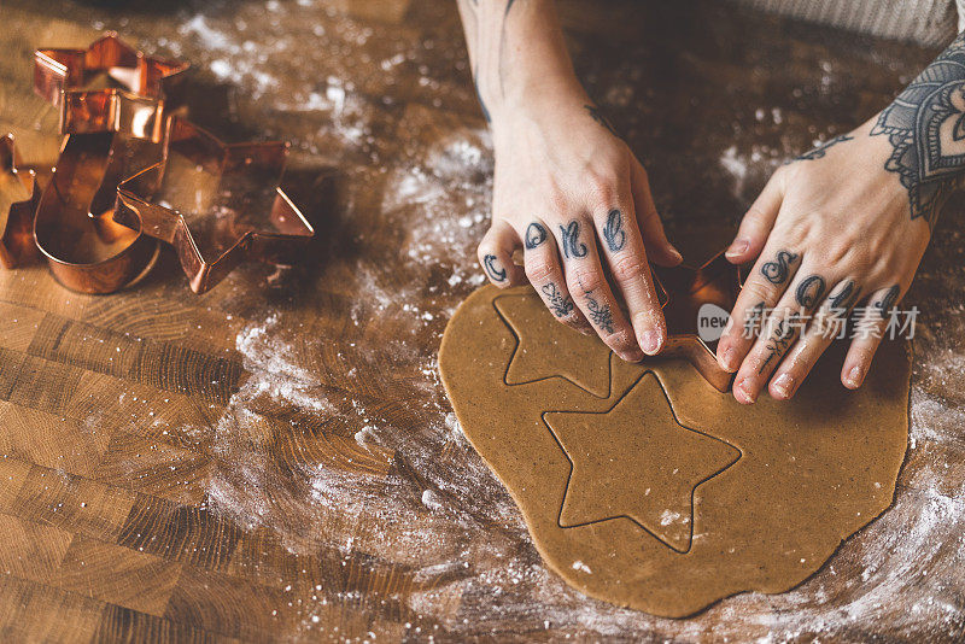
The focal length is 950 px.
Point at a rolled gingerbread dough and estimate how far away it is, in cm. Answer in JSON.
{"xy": [667, 460], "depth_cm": 49.2}
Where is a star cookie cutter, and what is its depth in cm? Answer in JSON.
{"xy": [214, 204], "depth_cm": 57.1}
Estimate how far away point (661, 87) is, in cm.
64.0
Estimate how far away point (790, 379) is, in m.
0.492
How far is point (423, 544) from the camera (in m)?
0.479
